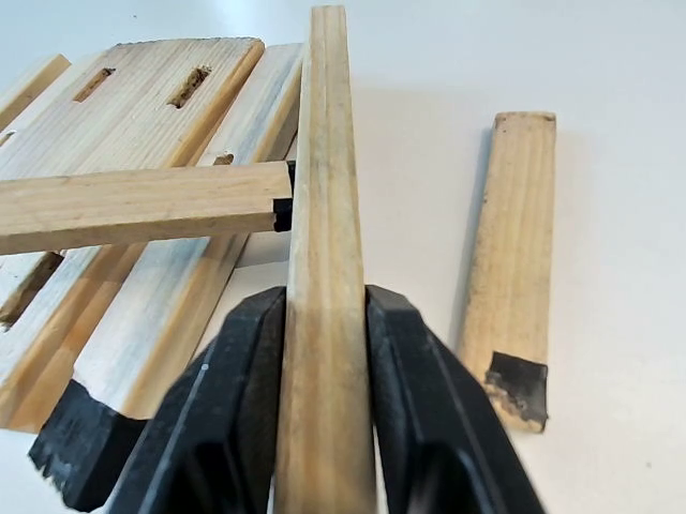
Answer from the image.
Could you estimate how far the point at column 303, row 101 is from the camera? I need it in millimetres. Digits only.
134

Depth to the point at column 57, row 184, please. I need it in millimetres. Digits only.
117

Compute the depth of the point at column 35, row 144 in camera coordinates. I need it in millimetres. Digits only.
182

